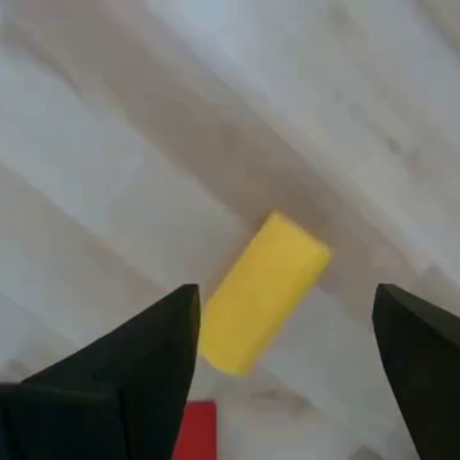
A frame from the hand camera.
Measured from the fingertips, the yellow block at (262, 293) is 49 mm away.
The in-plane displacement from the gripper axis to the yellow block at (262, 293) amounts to 6 mm to the left and 21 mm down.
